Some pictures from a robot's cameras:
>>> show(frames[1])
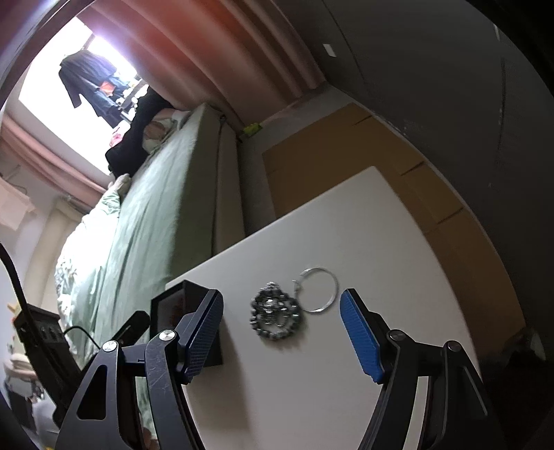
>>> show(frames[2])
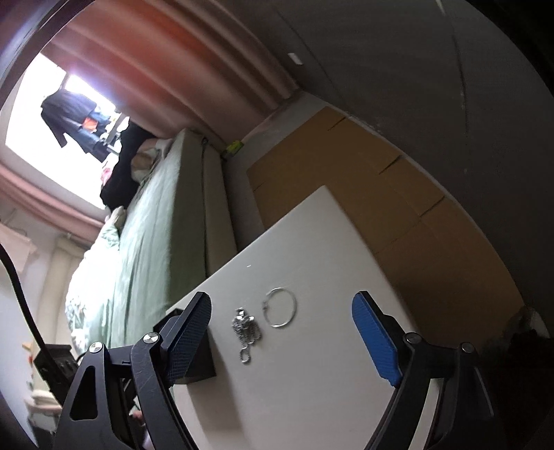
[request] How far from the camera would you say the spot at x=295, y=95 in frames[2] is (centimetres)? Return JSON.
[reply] {"answer_cm": 141.1}
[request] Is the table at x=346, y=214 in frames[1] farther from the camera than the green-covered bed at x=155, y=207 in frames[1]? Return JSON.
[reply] {"answer": false}
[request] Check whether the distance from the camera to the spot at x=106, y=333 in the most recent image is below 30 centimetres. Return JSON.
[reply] {"answer": false}
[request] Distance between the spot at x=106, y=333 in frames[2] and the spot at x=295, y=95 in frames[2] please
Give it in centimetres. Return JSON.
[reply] {"answer_cm": 201.7}
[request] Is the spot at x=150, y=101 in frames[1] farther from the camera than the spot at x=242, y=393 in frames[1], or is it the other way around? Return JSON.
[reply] {"answer": "spot at x=150, y=101 in frames[1]"}
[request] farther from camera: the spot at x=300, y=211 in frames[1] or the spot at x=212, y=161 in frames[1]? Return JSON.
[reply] {"answer": "spot at x=212, y=161 in frames[1]"}
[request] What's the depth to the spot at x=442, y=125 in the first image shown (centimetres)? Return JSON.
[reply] {"answer_cm": 45.0}
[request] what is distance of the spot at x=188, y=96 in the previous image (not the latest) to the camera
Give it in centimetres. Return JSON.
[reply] {"answer_cm": 124.8}
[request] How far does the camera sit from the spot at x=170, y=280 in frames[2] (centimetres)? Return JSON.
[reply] {"answer_cm": 52.7}
